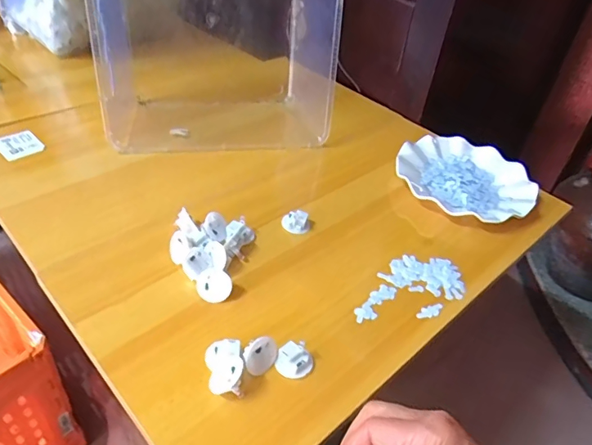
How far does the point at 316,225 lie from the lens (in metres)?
0.572

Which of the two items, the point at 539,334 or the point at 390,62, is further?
the point at 539,334

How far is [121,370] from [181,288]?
0.100 metres

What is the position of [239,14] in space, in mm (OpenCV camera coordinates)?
(-88, -321, 735)

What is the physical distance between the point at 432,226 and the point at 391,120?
0.257m

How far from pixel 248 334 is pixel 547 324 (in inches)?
35.63

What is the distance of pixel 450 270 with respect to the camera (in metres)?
0.530

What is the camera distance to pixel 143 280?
1.542ft

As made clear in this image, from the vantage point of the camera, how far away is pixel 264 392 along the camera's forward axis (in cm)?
39.6

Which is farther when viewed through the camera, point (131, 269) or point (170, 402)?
point (131, 269)

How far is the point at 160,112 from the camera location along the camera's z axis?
2.428ft

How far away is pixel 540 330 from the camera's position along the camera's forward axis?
1.084 metres

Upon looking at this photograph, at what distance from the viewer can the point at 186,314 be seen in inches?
17.73

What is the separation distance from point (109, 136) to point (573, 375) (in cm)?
104.2

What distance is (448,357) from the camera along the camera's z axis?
40.42 inches

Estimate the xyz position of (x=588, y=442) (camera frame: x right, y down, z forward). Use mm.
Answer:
(581, 438, 947)

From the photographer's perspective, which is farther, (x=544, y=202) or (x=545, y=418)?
(x=545, y=418)

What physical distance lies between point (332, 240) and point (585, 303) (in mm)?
883

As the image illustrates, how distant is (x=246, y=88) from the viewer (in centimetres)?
97.8

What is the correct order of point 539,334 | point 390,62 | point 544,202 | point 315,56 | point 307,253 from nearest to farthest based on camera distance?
point 307,253, point 544,202, point 390,62, point 315,56, point 539,334

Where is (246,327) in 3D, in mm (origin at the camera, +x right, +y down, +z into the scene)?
(-46, 99, 447)

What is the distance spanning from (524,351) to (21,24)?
3.982 ft

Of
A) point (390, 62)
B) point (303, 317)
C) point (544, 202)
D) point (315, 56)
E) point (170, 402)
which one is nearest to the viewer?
point (170, 402)
